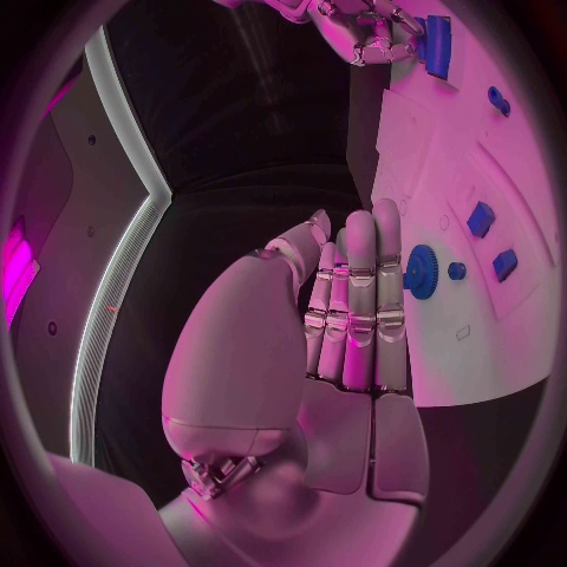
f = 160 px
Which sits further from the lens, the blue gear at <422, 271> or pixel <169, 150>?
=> I'd go with pixel <169, 150>.
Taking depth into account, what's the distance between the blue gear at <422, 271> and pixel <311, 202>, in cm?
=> It's about 71.3 cm.
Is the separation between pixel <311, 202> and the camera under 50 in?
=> yes
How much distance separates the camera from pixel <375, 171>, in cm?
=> Around 33.3 cm.
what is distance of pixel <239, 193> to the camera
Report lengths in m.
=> Somewhere near 0.960 m.
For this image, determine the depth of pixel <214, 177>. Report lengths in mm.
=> 1132 mm or so.
